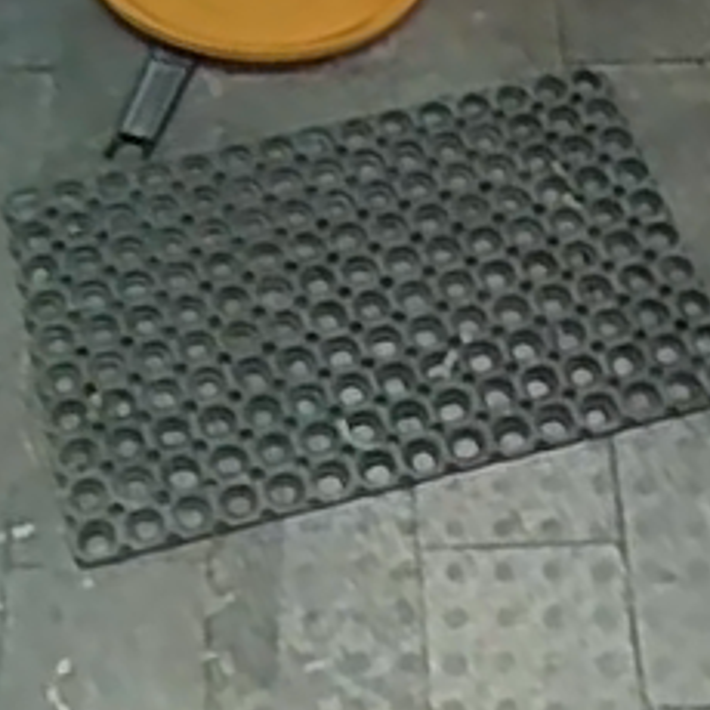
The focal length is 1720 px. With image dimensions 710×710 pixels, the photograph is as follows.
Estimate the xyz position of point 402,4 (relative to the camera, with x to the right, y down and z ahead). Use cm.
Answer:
(4.4, -32.5, 158.2)

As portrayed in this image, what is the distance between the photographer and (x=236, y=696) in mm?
1253

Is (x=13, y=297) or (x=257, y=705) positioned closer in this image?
(x=257, y=705)

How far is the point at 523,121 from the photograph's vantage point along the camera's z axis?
1520mm

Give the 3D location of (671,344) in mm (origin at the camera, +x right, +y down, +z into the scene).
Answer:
(258, -9, 1395)

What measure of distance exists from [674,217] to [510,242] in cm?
14.7

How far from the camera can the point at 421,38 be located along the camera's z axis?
5.162ft

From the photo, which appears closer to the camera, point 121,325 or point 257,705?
point 257,705

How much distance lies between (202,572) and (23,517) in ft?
0.492

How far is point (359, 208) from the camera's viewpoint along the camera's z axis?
1467 millimetres

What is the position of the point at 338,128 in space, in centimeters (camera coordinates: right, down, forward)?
(-1.5, -20.2, 152.1)

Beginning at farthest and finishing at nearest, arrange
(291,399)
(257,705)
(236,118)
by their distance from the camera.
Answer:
1. (236,118)
2. (291,399)
3. (257,705)

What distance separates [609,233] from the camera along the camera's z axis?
57.64 inches

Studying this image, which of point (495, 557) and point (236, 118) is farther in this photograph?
point (236, 118)

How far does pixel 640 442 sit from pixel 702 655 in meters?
0.173

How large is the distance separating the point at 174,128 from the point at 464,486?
1.423 feet

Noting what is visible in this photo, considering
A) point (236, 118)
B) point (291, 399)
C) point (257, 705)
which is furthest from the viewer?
point (236, 118)

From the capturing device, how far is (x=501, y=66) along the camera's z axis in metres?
1.559

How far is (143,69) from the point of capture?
5.075ft

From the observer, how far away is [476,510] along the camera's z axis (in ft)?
4.358

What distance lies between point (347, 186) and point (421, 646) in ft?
1.376

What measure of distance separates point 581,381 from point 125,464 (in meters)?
0.368

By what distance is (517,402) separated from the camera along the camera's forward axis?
4.487 feet
